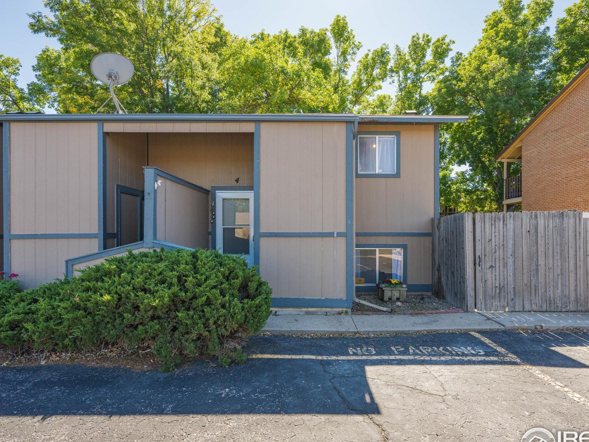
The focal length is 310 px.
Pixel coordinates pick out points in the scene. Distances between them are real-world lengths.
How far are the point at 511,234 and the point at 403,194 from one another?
2.71 meters

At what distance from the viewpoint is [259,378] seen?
3461 mm

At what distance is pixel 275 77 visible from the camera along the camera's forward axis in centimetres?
1506

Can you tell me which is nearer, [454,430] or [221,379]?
[454,430]

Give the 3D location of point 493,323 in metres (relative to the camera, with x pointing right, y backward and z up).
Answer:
(3.50, -5.25, -1.80)

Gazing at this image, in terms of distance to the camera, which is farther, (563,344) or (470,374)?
(563,344)

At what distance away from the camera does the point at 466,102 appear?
1905 centimetres

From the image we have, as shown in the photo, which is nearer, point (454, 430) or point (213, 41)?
point (454, 430)

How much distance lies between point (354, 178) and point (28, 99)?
21609 millimetres

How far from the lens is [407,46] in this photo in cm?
2168

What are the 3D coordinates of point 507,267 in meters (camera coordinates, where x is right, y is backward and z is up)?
(4.26, -6.01, -0.94)

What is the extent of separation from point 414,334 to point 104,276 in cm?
473

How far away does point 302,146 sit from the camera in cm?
606

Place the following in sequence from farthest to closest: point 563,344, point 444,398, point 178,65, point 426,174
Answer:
1. point 178,65
2. point 426,174
3. point 563,344
4. point 444,398

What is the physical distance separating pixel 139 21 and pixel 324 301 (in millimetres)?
16401

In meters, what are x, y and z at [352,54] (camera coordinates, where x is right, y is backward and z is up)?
(3.99, -21.42, 11.32)

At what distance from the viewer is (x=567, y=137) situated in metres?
12.2

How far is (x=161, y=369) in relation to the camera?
362cm

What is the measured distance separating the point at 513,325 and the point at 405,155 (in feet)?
15.5

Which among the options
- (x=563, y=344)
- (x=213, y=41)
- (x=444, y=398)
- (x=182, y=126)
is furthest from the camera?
(x=213, y=41)

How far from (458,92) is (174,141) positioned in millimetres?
17894

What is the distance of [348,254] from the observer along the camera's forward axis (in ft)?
19.4

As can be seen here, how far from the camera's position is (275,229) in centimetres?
600
